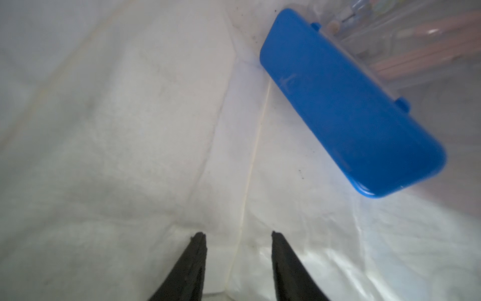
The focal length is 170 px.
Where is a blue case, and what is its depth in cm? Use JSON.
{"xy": [383, 151], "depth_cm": 11.0}
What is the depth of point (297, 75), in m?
0.153
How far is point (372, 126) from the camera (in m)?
0.114
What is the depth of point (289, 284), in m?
0.066
